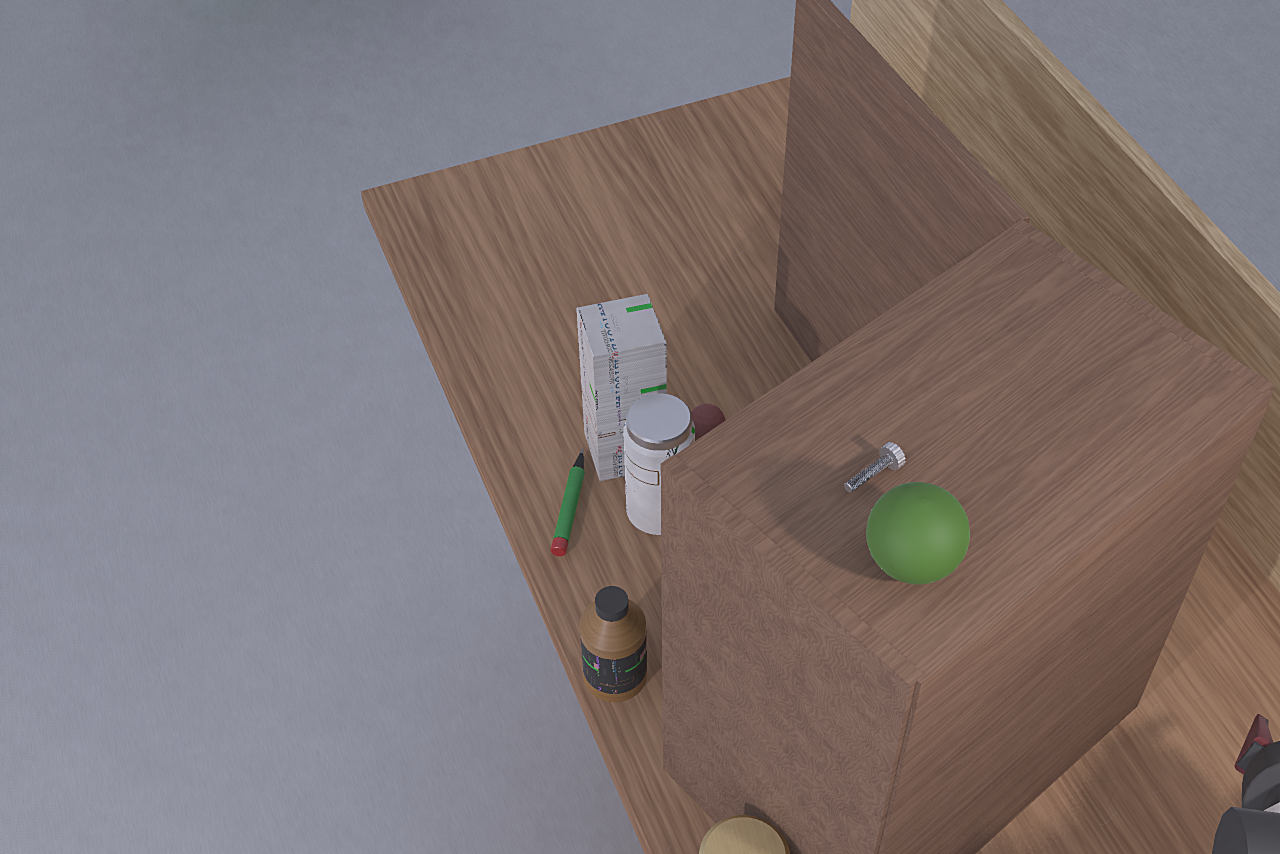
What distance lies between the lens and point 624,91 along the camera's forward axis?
3.298m

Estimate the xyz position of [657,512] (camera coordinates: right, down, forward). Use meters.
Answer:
(0.018, 0.086, 1.592)

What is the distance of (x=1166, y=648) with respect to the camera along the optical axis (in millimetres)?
1531

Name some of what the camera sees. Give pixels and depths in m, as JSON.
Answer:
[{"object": "box", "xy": [617, 372], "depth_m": 1.554}]

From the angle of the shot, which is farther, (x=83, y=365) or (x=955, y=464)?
(x=83, y=365)

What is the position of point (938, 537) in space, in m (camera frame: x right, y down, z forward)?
(0.188, 0.070, 1.003)

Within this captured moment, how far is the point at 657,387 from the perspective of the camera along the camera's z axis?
5.202 feet

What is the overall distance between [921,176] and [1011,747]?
0.496 meters

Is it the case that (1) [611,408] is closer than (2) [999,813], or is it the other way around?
(2) [999,813]

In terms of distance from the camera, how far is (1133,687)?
1.429 m

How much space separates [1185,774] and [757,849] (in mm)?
432

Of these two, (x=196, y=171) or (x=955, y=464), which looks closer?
(x=955, y=464)

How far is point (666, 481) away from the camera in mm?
1127

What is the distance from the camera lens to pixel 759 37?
341.2 cm

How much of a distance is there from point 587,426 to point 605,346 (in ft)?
0.541

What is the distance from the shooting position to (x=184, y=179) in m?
3.138

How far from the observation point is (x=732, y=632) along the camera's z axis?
117.3 centimetres

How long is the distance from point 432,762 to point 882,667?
1398 millimetres
